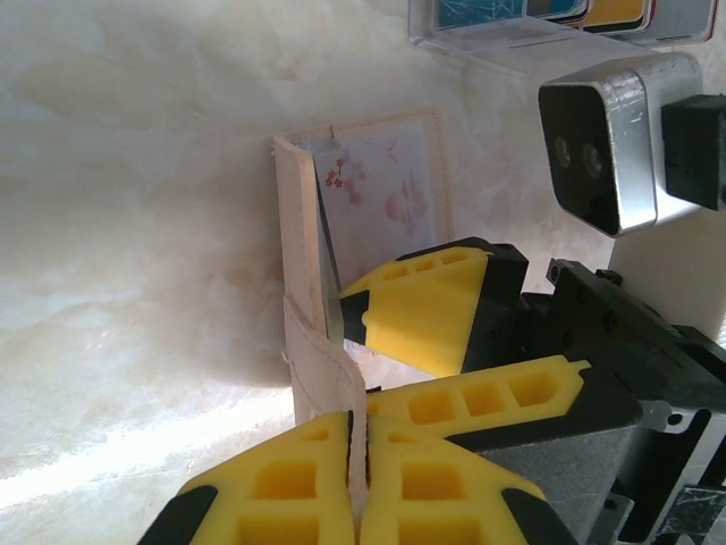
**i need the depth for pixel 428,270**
6.7 inches

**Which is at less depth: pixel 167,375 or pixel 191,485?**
pixel 191,485

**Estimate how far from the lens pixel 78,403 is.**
5.5 inches

